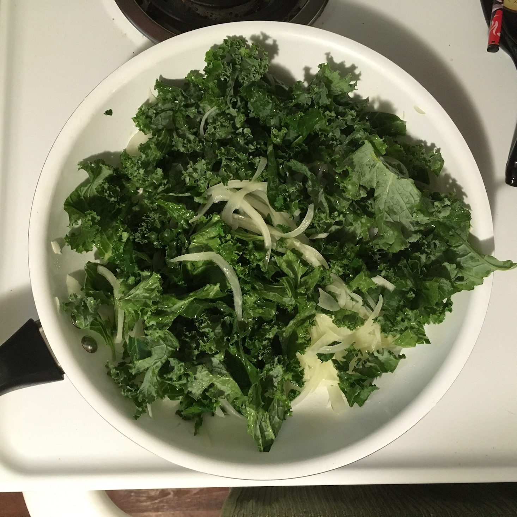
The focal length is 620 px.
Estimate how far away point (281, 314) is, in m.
0.405
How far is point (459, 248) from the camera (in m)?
0.384
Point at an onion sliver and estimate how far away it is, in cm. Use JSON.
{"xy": [116, 299], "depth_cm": 39.4}
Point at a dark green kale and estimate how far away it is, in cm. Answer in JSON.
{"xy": [287, 286], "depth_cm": 38.5}
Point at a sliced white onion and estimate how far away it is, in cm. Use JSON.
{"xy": [224, 269], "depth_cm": 38.8}
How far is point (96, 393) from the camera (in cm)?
37.6
